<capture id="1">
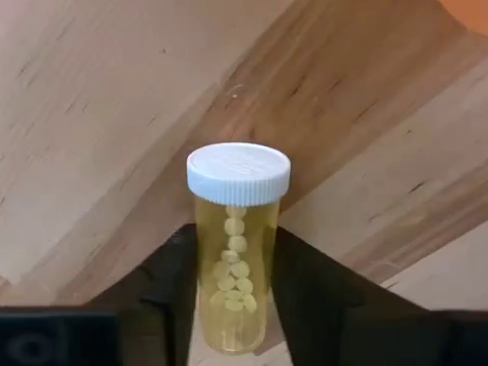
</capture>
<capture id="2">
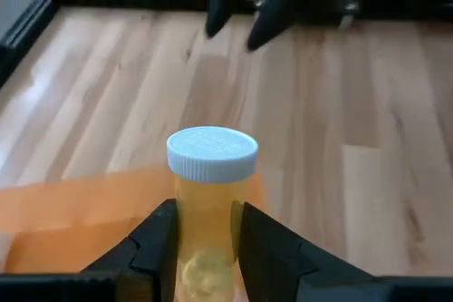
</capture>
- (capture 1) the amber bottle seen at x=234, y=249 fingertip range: 1.8 cm
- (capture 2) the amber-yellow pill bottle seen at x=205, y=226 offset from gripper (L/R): Left 0.3 cm
